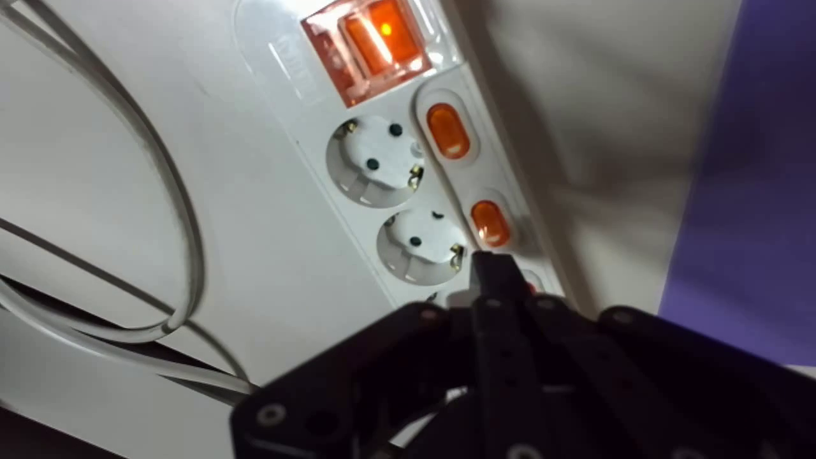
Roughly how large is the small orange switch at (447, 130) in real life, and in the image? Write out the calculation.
True size ≈ 2.2 cm
Edges: (435, 104), (460, 157)
Size in the image = √((460 − 435)² + (157 − 104)²) = 59 px
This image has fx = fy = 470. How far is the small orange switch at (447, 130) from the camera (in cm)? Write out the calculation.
Distance from the camera = focal length × true size / size in the image = 470 × 2.2 / 59 = 17.5 cm
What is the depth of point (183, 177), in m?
0.249
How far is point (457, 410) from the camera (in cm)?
9.0
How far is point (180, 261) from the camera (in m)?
0.279
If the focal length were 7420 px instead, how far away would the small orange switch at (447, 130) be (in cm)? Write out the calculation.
Distance from the camera = focal length × true size / size in the image = 7420 × 2.2 / 59 = 276.7 cm
